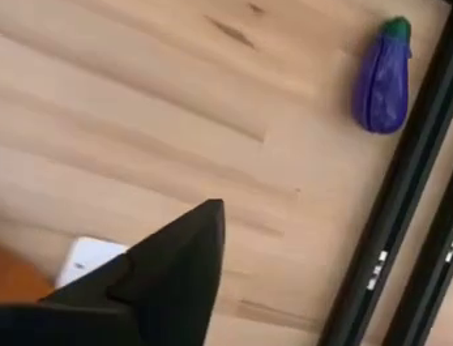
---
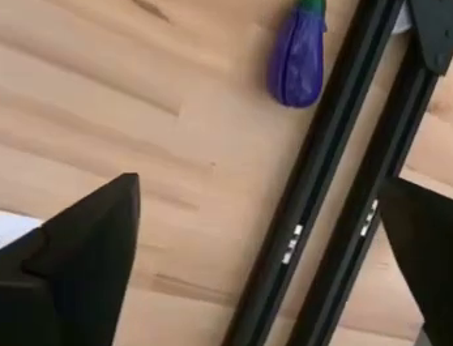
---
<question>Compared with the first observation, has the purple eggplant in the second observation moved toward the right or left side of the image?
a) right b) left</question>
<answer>b</answer>
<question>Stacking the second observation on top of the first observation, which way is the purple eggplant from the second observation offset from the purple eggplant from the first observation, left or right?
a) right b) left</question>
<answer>b</answer>
